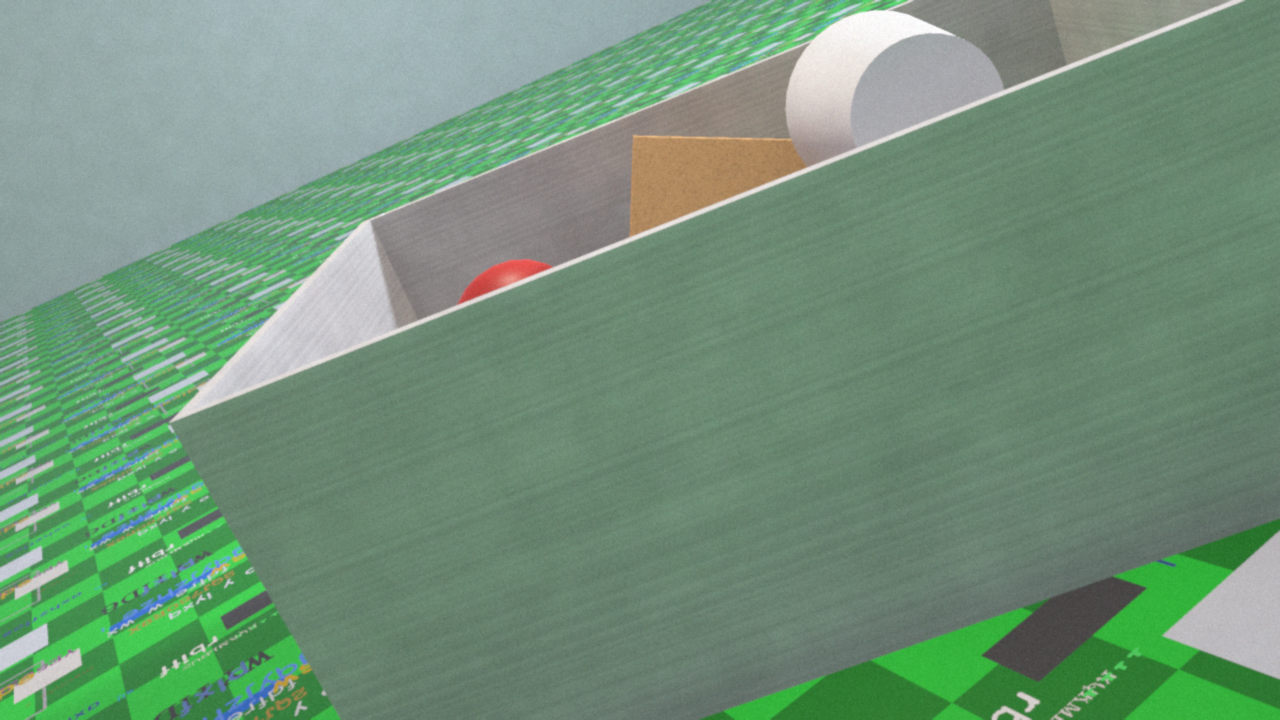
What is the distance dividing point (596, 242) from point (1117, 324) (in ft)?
1.120

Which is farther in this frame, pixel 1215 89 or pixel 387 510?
pixel 387 510

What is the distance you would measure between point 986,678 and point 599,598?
0.423 ft

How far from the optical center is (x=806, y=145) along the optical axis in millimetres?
464

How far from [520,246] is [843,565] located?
32.4 cm

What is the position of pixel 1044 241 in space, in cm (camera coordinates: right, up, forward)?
(12.4, 3.6, 35.0)

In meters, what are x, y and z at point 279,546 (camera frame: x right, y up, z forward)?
(-0.120, -0.062, 0.378)

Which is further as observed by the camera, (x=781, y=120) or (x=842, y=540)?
(x=781, y=120)

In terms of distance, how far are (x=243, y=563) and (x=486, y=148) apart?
1811mm

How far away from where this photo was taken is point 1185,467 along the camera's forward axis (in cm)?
37.6

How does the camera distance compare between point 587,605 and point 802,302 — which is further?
point 587,605

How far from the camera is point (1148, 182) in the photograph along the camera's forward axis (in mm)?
345

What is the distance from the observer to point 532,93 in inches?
131.47

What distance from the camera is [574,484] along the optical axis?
1.224 feet

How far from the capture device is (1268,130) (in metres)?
0.340

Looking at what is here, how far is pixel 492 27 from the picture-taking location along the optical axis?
12.223 ft

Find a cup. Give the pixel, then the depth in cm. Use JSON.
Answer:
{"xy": [879, 82], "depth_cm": 38.9}

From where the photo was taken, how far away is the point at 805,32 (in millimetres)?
2142
